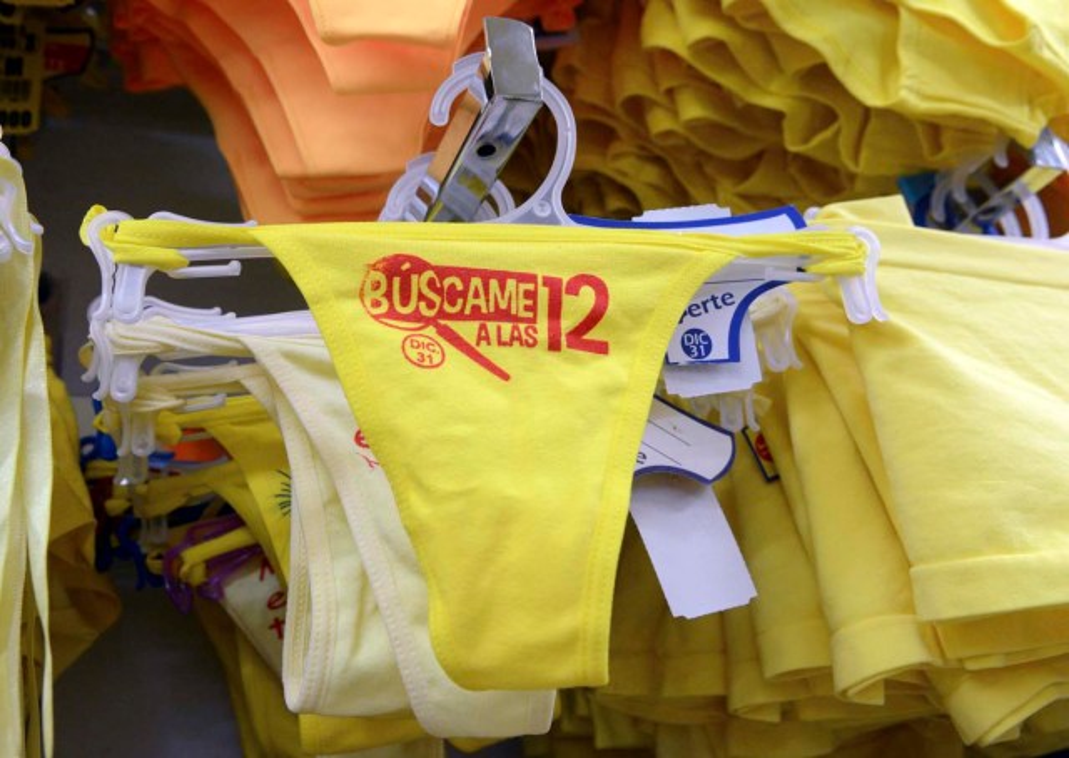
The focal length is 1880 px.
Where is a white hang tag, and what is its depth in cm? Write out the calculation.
Pixel: (690, 546)
Endpoints: (650, 476), (725, 610)
Span in pixels = √((725 - 650)² + (610 - 476)²) = 154 px
Actual span ≈ 5.5 cm
Depth = focal length · actual span / span in pixels = 1880 · 5.5 / 154 = 67.1 cm
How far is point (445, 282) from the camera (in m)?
0.630
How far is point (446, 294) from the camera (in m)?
0.630
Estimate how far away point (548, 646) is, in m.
0.609
